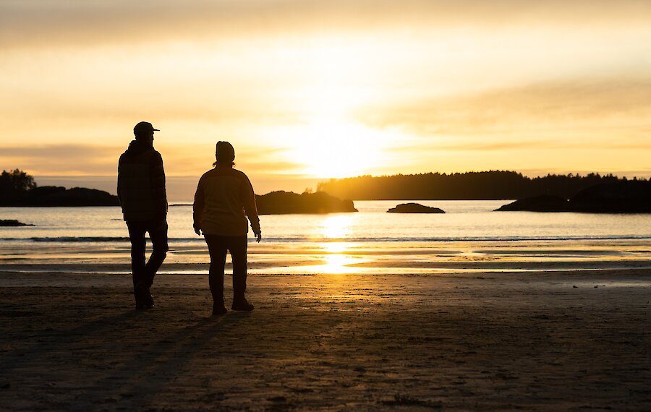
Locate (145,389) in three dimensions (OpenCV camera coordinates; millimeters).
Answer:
(-1351, 1384, 5035)

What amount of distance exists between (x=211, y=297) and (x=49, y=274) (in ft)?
26.1

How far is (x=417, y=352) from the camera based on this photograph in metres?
6.46

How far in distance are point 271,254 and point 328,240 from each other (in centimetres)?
1803

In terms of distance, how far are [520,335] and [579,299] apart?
13.6 feet

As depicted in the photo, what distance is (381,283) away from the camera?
14.2m

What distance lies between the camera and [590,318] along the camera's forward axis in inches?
342

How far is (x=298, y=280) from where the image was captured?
15156 mm

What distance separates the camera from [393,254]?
29.1 meters

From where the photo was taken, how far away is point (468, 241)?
43.2 m

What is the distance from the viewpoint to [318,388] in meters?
5.11

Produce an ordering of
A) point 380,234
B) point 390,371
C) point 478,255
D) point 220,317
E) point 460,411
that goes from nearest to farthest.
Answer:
point 460,411 < point 390,371 < point 220,317 < point 478,255 < point 380,234

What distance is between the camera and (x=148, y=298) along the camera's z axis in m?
9.50

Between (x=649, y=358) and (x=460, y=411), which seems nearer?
(x=460, y=411)

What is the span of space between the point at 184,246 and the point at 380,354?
31.3m

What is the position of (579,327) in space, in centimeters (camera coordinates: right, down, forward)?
(302, 144, 798)

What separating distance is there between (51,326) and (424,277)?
9.85m

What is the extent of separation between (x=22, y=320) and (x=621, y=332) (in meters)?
7.24

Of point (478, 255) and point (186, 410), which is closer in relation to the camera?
point (186, 410)

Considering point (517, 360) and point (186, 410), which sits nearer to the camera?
point (186, 410)

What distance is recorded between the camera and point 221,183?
8906 mm

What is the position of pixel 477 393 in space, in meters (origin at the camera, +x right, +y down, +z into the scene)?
(1.12, 1.38, 4.93)

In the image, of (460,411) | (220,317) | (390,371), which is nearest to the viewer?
(460,411)
